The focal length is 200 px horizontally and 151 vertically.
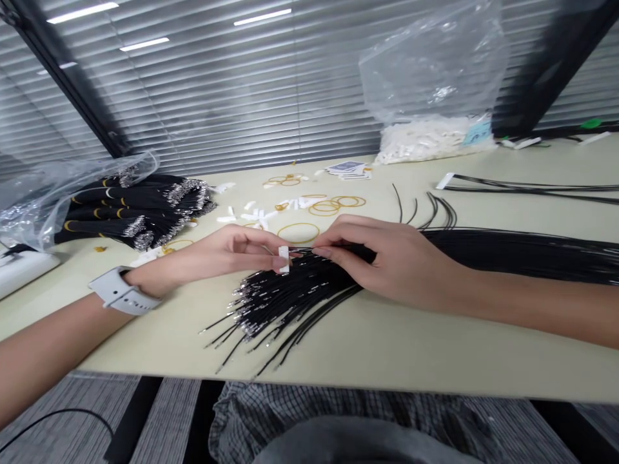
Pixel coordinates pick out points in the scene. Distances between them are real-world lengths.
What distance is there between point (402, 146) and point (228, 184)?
387 mm

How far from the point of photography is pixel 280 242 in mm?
194

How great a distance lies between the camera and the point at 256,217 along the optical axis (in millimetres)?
310

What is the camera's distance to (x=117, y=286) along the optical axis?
0.125m

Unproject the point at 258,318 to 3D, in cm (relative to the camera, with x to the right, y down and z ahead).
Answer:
(-4.2, 9.4, 16.3)

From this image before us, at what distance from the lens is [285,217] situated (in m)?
0.311

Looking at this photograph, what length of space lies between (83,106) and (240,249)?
0.675 m

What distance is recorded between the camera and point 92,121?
398 mm

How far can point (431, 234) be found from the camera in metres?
0.261

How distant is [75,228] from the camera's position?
233mm

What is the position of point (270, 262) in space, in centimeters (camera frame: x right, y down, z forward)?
(-3.5, 3.5, 17.5)

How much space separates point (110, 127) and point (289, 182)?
54.2 cm

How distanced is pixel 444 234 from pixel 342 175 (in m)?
0.268

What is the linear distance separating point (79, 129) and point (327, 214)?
0.784 m

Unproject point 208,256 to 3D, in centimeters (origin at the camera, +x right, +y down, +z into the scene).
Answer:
(-8.1, 2.7, 15.1)

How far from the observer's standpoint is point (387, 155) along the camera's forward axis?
19.81 inches

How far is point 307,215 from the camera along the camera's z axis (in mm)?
318
